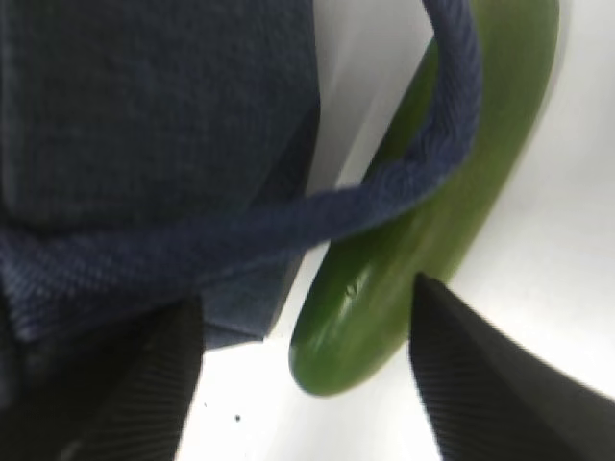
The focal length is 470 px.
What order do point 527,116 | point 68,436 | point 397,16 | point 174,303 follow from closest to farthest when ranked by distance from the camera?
point 68,436 < point 174,303 < point 527,116 < point 397,16

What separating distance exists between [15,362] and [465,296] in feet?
0.53

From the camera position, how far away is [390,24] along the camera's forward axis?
211mm

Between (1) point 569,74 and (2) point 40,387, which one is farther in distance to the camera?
(1) point 569,74

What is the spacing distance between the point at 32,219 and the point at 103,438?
0.122 ft

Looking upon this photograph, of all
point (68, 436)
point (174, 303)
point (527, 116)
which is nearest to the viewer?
point (68, 436)

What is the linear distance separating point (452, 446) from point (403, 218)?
8.4 cm

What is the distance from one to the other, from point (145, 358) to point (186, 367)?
0.083 feet

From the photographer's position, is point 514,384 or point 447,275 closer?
point 514,384

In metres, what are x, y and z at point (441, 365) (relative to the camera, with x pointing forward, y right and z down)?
(0.099, 0.027, 0.032)

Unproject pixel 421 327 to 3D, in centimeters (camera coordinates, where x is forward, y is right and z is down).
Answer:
(11.0, 2.6, 2.7)

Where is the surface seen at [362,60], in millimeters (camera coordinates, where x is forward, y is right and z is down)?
(218, 24, -70)

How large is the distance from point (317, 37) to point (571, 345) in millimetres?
168

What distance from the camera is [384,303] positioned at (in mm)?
170

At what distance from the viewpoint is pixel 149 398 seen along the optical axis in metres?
0.08

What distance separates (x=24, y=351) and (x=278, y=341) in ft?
0.57

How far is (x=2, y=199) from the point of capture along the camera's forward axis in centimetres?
7.5

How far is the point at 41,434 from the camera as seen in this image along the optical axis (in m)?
0.06

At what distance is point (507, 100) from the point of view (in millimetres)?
155

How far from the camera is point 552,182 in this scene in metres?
0.18

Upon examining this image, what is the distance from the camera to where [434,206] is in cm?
16.1

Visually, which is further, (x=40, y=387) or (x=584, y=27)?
(x=584, y=27)

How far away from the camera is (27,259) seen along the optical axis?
0.249ft
